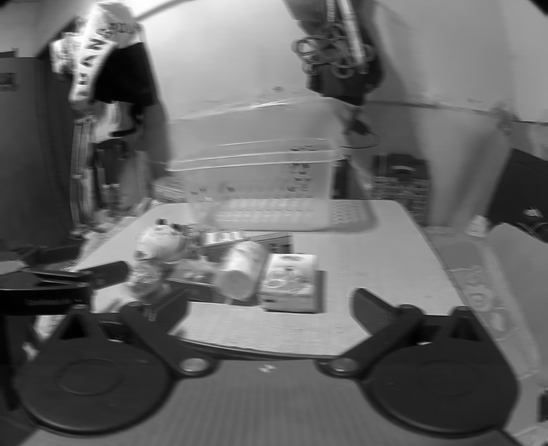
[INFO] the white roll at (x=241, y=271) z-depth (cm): 24.7
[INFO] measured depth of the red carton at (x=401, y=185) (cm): 101.5
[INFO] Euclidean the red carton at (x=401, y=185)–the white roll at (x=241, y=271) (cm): 100.4
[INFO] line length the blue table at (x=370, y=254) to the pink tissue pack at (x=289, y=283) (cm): 14.5
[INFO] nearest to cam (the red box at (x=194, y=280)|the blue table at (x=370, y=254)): red box
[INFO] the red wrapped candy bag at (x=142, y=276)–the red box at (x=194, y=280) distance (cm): 6.6
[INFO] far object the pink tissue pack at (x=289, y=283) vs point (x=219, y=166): point (x=219, y=166)
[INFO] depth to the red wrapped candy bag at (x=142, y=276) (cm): 26.8
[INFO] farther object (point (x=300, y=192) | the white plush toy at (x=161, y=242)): point (x=300, y=192)
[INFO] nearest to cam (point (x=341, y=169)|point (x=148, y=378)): point (x=148, y=378)
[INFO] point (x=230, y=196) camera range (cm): 39.7
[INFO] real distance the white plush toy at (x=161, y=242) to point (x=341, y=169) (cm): 82.7
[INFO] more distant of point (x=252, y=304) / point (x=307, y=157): point (x=307, y=157)
